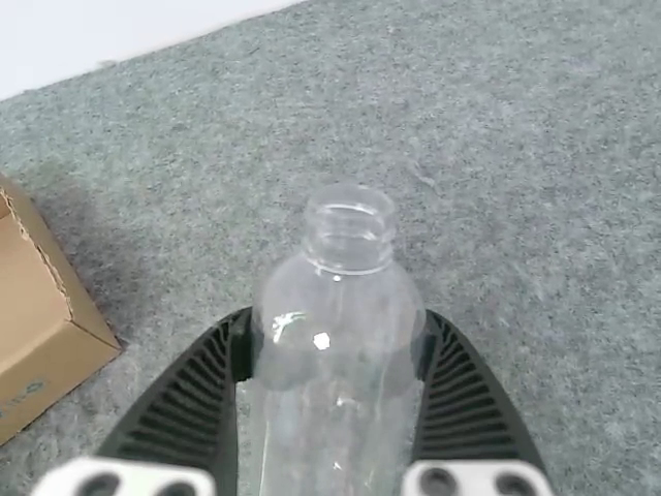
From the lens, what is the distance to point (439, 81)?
1.049ft

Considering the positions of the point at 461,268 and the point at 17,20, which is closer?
the point at 461,268

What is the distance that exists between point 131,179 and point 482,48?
0.259 metres

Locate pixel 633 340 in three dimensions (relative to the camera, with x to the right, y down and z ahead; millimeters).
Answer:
(149, 46, 228)

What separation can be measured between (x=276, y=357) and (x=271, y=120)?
9.07 inches

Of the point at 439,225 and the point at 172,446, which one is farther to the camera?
the point at 439,225

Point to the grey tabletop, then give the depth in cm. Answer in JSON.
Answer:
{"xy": [536, 155], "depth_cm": 28.3}

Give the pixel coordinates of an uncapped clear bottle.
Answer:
(337,350)

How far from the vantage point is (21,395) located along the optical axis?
0.748 ft

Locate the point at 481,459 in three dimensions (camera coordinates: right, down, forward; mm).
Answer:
(26, 36, 80)

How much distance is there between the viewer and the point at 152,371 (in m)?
0.258

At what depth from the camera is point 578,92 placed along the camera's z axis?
30.0cm

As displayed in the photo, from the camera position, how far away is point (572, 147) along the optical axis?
0.282m

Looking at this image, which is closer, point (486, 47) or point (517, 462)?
point (517, 462)

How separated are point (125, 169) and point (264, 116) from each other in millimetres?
103

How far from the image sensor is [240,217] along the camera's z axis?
29.4 centimetres

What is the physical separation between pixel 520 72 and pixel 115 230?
0.286 meters

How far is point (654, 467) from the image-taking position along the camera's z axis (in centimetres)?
20.3

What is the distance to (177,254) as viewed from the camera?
0.949 feet
